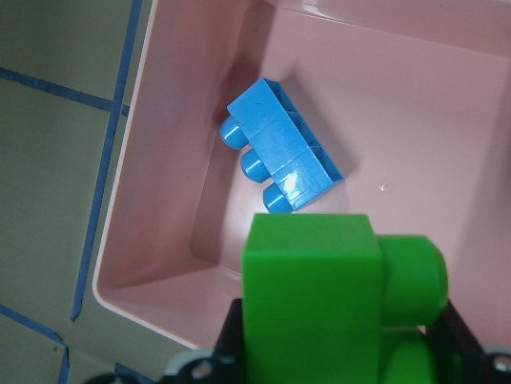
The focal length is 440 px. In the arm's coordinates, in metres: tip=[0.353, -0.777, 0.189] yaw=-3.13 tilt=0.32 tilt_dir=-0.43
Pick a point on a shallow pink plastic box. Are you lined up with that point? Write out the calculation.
Shallow pink plastic box: at (456, 101)
Where the gripper would land: (339, 319)
Error right in the image: about 0.048 m
Error up in the image: about 0.100 m
Image right, in the arm's axes = (cos(yaw), sin(yaw)) = (cos(-3.13), sin(-3.13)) = (-1.000, -0.012)
Image up, in the arm's axes = (-sin(yaw), cos(yaw)) = (0.012, -1.000)
Move = error right * image right + error up * image up = 0.048 * (-1.000, -0.012) + 0.100 * (0.012, -1.000) = (-0.047, -0.101) m
Goal = tip + move = (0.353, -0.777) + (-0.047, -0.101) = (0.306, -0.878) m
Length of the move = sqrt((-0.047)^2 + (-0.101)^2) = 0.111 m
Lined up (within 0.02 m)? 0.111 >= 0.02, so no
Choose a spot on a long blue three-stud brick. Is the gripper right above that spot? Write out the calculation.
Long blue three-stud brick: at (287, 154)
Where the gripper would land: (339, 319)
Error right in the image: about -0.069 m
Error up in the image: about 0.066 m
Image right, in the arm's axes = (cos(yaw), sin(yaw)) = (cos(-3.13), sin(-3.13)) = (-1.000, -0.012)
Image up, in the arm's axes = (-sin(yaw), cos(yaw)) = (0.012, -1.000)
Move = error right * image right + error up * image up = -0.069 * (-1.000, -0.012) + 0.066 * (0.012, -1.000) = (0.070, -0.065) m
Goal = tip + move = (0.353, -0.777) + (0.070, -0.065) = (0.423, -0.842) m
Length of the move = sqrt(0.070^2 + (-0.065)^2) = 0.096 m
Lined up (within 0.02 m)? 0.096 >= 0.02, so no
